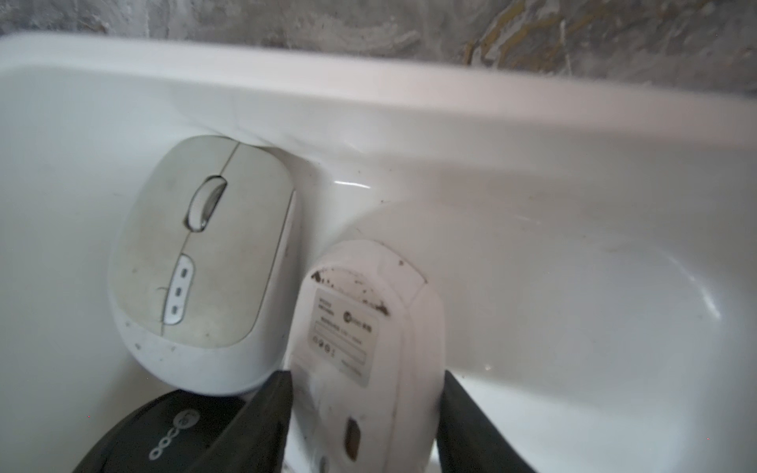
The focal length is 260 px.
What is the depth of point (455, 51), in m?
0.097
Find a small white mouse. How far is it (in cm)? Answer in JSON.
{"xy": [203, 278], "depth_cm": 8.6}
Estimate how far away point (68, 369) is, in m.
0.095
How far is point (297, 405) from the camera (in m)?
0.084
